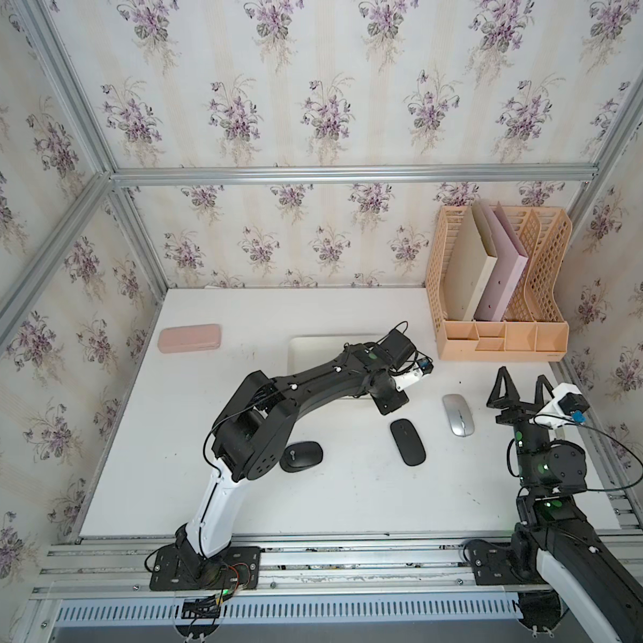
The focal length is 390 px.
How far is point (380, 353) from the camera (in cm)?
74.7
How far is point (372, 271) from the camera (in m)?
1.232
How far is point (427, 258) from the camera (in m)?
1.197
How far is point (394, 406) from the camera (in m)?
0.824
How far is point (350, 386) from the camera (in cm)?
63.9
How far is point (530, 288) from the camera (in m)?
1.213
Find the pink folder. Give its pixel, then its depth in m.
(511, 258), 0.896 m
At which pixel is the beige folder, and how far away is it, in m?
(470, 255), 1.025 m
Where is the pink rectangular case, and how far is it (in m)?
(208, 337), 1.090 m
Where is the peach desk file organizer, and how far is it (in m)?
(533, 327), 1.024 m
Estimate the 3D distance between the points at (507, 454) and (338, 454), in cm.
35.9
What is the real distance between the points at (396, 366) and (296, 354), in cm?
34.3
